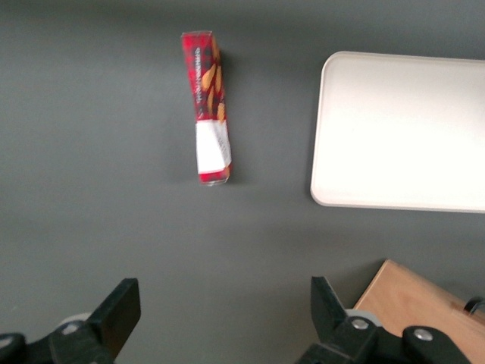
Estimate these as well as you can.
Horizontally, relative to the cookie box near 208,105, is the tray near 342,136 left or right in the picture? right
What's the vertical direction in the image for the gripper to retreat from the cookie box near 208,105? down
